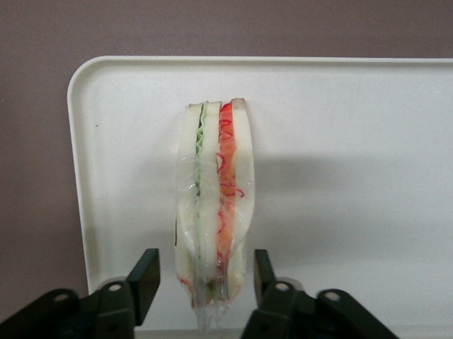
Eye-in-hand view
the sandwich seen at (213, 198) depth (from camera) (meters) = 0.16
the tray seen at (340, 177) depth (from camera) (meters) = 0.24
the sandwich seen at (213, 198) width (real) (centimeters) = 4
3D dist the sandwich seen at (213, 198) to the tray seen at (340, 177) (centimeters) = 13
